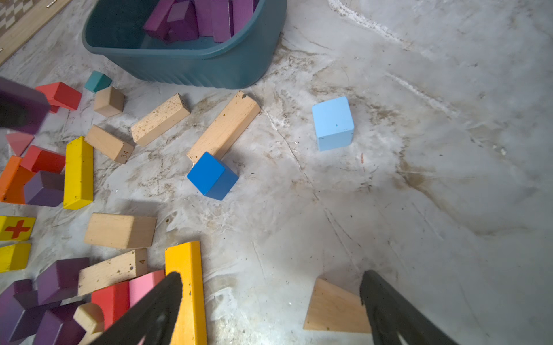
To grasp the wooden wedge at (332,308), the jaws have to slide right.
